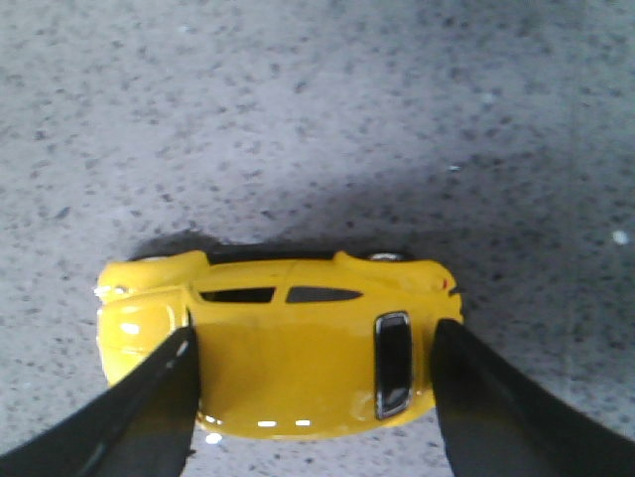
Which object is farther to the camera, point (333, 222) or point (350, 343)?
point (333, 222)

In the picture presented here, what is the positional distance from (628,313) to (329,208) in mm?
91

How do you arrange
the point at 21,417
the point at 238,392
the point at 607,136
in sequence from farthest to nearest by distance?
the point at 21,417 → the point at 607,136 → the point at 238,392

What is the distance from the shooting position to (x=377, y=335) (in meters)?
0.110

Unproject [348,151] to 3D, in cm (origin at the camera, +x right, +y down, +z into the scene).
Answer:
(1.0, -2.2, 14.5)

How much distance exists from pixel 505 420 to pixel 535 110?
0.303 ft

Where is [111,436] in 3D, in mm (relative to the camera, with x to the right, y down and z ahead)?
(-29, 30, 71)

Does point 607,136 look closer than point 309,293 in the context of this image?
No

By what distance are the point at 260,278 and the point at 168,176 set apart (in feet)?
0.178

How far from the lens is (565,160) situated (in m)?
0.138

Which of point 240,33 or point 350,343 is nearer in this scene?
point 350,343

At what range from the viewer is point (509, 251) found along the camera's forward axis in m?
0.144

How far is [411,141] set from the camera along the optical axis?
0.466 feet

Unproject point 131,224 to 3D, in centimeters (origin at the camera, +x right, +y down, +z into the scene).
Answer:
(-5.8, -0.1, 15.6)

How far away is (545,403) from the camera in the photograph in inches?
3.06

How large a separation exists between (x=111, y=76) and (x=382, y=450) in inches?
5.68

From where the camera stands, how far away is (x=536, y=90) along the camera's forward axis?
0.447 ft

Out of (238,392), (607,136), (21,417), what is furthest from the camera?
(21,417)

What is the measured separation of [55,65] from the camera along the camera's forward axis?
15.1 cm

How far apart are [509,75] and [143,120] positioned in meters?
0.108

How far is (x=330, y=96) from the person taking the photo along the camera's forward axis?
0.143 m

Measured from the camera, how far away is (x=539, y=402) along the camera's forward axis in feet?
0.256

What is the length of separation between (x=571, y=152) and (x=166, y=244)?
12.3cm
